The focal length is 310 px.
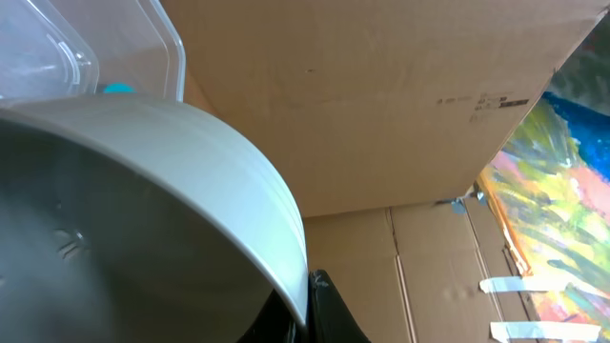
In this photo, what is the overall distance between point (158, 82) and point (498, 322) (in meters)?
1.248

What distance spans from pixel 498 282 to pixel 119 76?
4.193 feet

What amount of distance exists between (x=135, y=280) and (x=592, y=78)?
200.7 cm

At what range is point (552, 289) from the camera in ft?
3.529

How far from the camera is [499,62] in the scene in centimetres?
64.4

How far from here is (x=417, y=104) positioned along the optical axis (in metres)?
0.739

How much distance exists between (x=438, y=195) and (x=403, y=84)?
664 mm

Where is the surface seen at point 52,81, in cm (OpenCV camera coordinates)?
(-23.1, -8.3, 27.9)

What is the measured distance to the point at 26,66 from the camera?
0.256 meters

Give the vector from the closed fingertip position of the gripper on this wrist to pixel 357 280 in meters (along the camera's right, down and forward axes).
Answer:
(0.206, 0.393, 1.124)

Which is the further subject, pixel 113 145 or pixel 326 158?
pixel 326 158

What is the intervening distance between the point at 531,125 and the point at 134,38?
64.06 inches

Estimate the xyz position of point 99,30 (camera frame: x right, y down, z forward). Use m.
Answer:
(-0.196, -0.135, 0.290)

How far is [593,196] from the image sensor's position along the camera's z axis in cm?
121.4

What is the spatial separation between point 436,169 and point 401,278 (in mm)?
455

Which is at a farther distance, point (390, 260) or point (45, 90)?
point (390, 260)

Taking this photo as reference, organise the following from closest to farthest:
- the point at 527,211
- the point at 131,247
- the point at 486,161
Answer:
the point at 131,247 < the point at 486,161 < the point at 527,211

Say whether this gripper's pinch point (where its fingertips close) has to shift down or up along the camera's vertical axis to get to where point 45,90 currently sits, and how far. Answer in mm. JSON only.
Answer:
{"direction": "up", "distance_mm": 106}

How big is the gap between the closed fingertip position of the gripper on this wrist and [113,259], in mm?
89

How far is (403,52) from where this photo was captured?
60.8cm

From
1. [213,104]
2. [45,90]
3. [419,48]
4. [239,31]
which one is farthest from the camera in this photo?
[213,104]

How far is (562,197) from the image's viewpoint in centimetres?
122.6

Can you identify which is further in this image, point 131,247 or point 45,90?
point 45,90

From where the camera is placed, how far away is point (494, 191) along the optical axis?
127.7 centimetres

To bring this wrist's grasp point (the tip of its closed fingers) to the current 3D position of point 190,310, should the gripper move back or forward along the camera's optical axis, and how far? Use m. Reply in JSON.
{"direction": "forward", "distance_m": 0.041}

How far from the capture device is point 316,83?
0.659m

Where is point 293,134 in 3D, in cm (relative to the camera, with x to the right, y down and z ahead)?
(-3.3, -9.7, 80.0)
